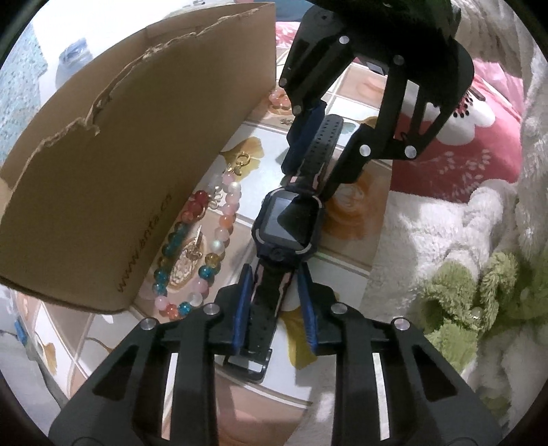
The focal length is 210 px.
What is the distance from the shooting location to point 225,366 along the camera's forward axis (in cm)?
9.9

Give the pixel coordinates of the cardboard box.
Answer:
[137,154]

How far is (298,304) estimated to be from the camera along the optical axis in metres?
0.121

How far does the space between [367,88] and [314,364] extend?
0.296 metres

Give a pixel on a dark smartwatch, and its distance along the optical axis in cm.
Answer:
(288,220), 12.7 cm

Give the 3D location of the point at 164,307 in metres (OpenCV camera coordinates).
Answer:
(-0.075, 0.060, 0.120)

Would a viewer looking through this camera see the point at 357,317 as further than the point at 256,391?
No

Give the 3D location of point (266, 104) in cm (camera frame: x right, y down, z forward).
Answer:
(-0.9, -12.2, 20.0)

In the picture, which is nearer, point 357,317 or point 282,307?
point 357,317

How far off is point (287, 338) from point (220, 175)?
0.425ft

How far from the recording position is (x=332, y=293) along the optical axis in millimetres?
91

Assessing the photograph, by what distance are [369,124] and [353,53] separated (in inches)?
4.15

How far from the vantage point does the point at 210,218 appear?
14.7 centimetres

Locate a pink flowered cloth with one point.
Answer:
[462, 151]

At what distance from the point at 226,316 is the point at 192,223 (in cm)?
8.6

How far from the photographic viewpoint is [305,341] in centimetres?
10.9

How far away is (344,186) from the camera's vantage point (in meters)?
0.155

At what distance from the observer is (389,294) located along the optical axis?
118 millimetres

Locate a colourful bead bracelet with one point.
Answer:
(206, 247)

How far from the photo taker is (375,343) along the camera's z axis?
64 millimetres

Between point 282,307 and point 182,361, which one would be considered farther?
point 282,307
